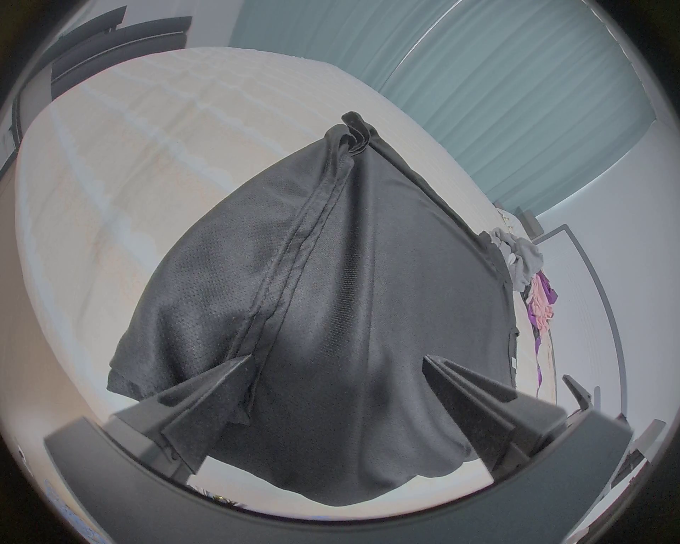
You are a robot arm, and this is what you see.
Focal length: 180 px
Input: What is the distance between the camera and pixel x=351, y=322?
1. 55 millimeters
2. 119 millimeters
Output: 2
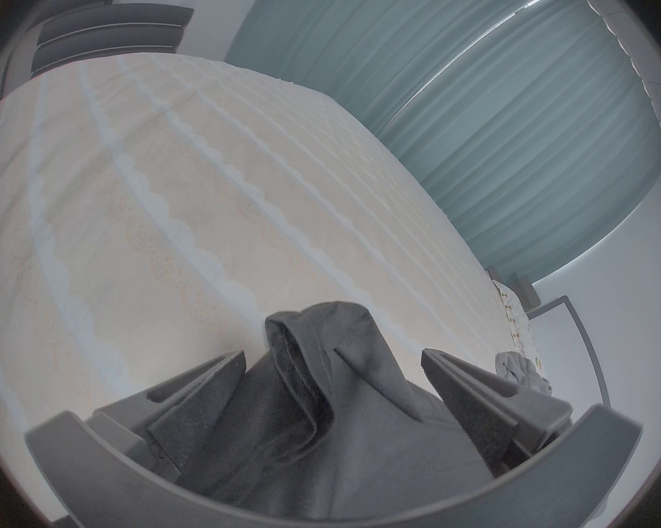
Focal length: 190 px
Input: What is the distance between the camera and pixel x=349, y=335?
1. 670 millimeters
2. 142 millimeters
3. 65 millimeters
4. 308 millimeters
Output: 2
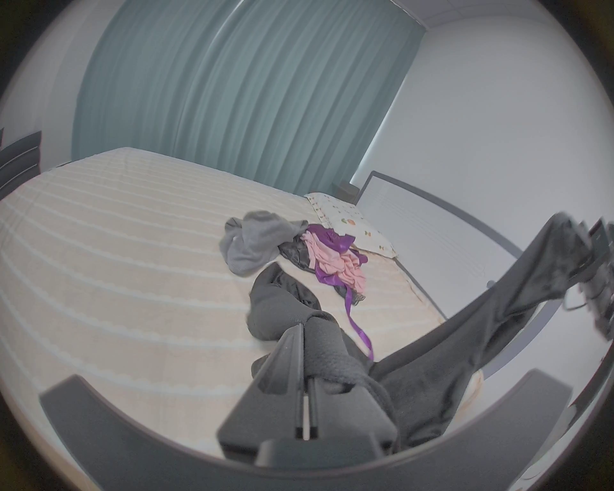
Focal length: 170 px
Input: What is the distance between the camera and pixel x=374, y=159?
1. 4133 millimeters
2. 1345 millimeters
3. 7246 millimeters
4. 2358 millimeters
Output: 2
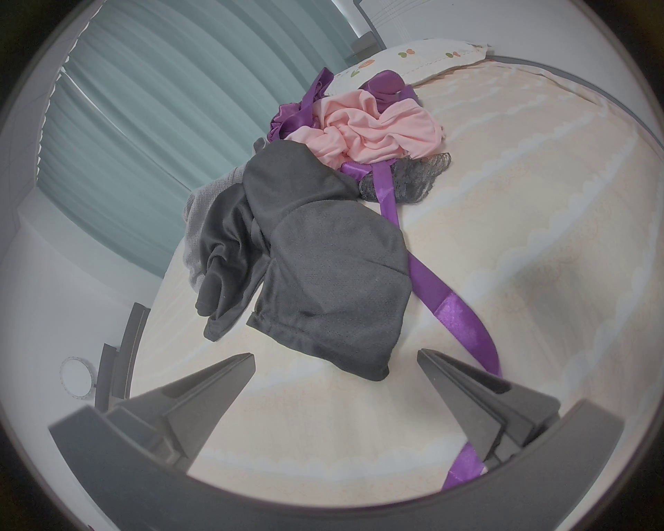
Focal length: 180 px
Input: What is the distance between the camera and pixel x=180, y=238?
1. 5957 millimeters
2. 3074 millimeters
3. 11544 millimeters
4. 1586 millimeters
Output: 4
